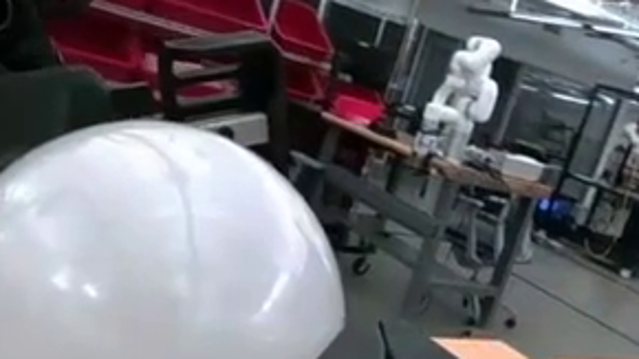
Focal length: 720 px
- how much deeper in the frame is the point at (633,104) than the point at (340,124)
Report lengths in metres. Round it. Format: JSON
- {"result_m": 1.8}
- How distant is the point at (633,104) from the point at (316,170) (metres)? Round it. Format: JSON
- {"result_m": 3.1}
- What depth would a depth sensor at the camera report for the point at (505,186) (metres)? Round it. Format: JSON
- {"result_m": 3.4}
